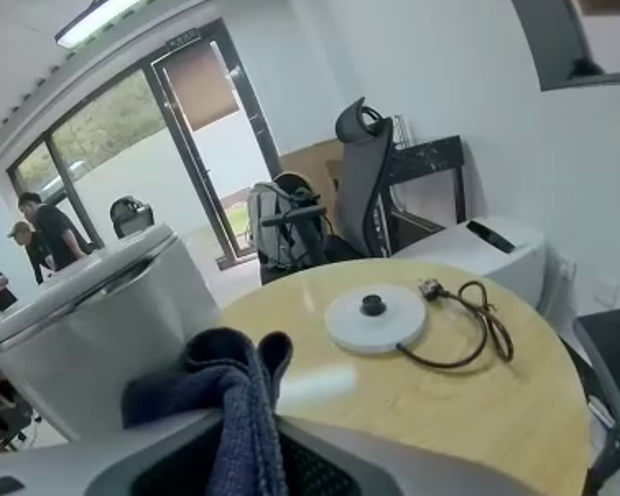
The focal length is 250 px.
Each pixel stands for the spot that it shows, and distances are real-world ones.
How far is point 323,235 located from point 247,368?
3.307 feet

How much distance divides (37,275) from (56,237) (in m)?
1.172

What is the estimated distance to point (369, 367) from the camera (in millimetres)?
281

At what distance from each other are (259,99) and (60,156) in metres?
2.590

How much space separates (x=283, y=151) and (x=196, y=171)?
97.5 cm

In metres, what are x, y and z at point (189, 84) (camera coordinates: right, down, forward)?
(-1.150, -1.776, 2.196)

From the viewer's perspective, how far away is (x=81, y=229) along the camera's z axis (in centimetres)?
236.5

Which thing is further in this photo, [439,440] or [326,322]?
[326,322]

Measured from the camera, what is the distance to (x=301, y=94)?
2168 millimetres

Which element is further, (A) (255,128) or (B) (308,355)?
(A) (255,128)

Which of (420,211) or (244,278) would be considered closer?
(420,211)

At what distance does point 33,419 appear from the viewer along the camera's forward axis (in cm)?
90.7

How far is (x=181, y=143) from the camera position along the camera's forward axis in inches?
92.61

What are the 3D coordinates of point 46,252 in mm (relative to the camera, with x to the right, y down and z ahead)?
(-2612, -64, 1620)

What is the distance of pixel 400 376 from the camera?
257 mm

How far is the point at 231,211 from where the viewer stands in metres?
2.722

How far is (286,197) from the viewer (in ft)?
3.258

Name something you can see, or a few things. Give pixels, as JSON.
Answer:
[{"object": "dark blue cloth", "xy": [237, 462]}, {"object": "kettle", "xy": [104, 322]}]
